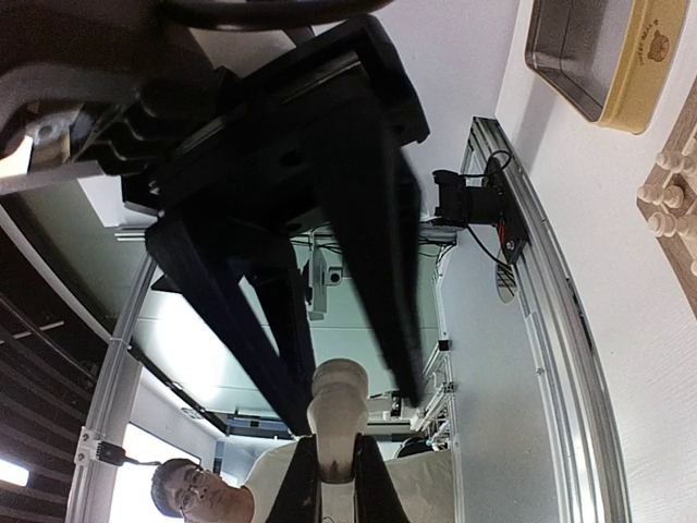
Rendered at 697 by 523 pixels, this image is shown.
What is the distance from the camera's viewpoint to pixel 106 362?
0.65 metres

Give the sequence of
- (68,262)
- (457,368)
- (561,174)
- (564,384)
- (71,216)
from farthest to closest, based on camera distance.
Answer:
(68,262) → (71,216) → (457,368) → (561,174) → (564,384)

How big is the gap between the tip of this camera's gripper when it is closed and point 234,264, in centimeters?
6.6

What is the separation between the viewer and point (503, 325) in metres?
0.57

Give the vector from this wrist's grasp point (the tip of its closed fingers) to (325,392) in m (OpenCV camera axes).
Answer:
(-0.004, -0.016, 0.005)

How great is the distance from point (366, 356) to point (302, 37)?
2.30m

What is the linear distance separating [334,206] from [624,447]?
0.38 metres

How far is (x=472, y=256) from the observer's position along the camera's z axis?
0.76 meters

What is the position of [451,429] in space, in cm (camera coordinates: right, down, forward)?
(27.6, 41.9, 84.5)

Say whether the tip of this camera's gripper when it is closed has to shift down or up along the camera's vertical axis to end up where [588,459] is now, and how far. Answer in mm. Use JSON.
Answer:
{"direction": "down", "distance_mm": 157}

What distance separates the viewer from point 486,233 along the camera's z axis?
0.67 m

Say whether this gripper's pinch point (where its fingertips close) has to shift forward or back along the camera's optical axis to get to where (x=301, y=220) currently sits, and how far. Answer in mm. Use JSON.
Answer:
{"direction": "forward", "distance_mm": 51}

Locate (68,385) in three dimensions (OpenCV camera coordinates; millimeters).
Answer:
(-1870, 845, 2008)

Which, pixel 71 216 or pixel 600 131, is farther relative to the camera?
pixel 71 216

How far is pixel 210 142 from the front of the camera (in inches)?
3.89

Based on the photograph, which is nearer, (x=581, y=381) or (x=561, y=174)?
(x=581, y=381)

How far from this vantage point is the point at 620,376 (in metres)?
0.29

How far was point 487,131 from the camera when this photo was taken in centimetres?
63.0

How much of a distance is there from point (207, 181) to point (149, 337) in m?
2.77

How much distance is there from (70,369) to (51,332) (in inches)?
12.99

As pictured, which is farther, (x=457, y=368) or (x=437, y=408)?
(x=437, y=408)

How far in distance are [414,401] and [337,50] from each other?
9.8cm

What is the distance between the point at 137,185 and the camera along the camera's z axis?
11.5cm

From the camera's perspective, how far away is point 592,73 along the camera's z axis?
1.017ft

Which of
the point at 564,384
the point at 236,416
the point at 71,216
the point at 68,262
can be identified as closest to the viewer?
the point at 564,384

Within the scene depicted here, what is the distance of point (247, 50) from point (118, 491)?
3.46 metres

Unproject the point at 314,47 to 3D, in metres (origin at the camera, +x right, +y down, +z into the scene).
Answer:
(-0.007, -0.058, 0.091)
